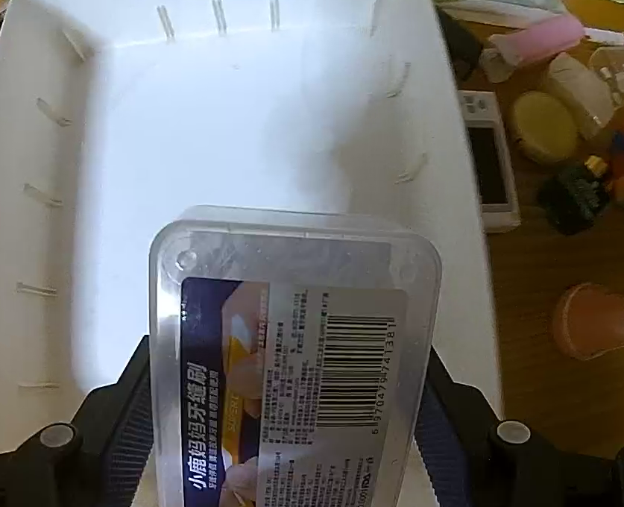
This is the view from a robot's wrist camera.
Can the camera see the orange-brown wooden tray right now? nope
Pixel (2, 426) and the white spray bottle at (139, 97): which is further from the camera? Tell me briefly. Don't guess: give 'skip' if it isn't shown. skip
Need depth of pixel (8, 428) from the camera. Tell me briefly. In this image, the depth of pixel (8, 428) is roughly 18.9 cm.
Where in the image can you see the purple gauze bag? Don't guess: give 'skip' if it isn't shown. skip
